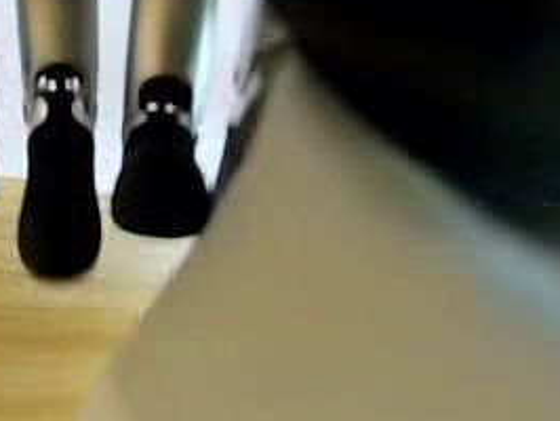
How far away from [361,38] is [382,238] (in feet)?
0.076

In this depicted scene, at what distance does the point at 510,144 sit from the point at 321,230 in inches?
0.72

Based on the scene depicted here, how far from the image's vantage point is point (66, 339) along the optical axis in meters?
0.114

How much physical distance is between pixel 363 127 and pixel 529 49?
0.071ft

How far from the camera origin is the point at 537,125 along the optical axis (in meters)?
0.054

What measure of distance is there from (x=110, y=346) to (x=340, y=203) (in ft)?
0.236

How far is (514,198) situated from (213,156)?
88 millimetres

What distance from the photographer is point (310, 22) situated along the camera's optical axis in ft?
0.174

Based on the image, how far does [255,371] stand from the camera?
72 millimetres

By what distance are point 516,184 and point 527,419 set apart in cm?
2.3

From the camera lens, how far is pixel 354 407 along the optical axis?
0.224ft

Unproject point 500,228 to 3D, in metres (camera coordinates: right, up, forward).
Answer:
(0.020, -0.002, 0.066)

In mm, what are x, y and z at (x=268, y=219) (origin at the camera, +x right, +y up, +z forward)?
(-1, -1, 69)

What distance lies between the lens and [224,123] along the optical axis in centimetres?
14.0

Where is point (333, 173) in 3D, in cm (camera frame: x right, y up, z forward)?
(0.5, 0.3, 6.5)

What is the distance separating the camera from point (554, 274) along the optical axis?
0.224 feet

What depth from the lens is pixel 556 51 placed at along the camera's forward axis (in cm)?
4.1

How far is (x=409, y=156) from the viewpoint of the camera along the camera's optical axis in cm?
6.3
